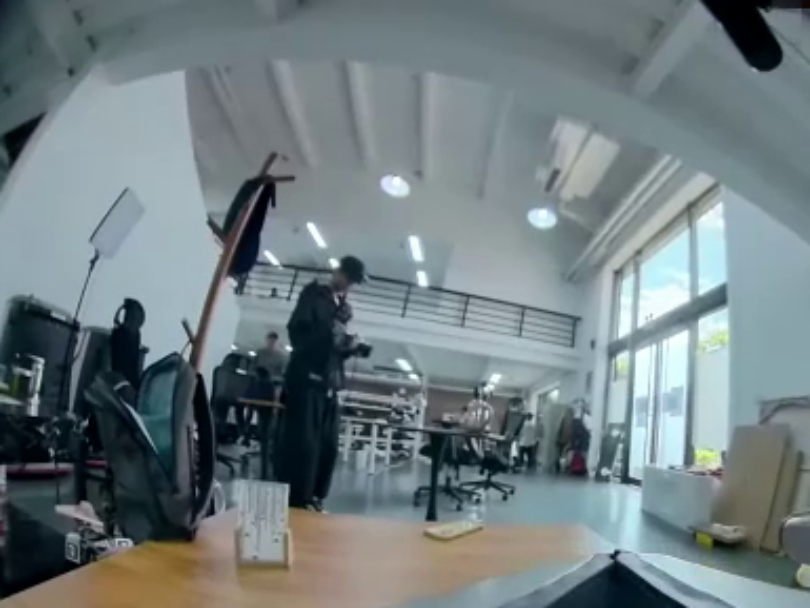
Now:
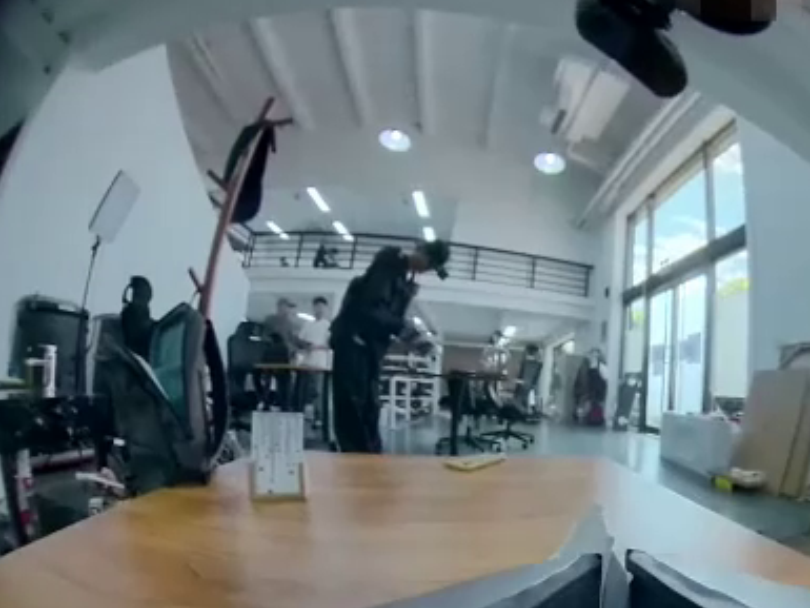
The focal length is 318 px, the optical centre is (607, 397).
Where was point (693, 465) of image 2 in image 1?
[674, 521]
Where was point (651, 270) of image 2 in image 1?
[636, 324]
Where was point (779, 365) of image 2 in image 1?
[759, 420]
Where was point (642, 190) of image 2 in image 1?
[630, 247]
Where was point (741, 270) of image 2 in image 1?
[723, 326]
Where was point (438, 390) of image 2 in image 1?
[420, 438]
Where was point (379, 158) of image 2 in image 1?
[379, 202]
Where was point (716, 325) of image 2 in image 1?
[698, 379]
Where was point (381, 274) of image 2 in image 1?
moved
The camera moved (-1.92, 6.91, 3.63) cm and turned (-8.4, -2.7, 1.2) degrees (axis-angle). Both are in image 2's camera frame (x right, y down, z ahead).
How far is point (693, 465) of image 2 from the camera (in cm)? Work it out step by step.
Match in image 1: (674, 521)
Lens distortion: small
With the camera's turn undone = (674, 521) rotated by (8.4, 2.7, -1.2) degrees = (689, 469)
Shift in x = 689 - 693 = -4 px, too small to triangulate
Estimated depth: about 292.6 cm
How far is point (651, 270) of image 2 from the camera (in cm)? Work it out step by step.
Match in image 1: (636, 324)
Lens distortion: small
With the camera's turn undone = (636, 324) rotated by (8.4, 2.7, -1.2) degrees = (651, 271)
Shift in y = 271 - 270 = 1 px, too small to triangulate
Estimated depth: about 478.4 cm
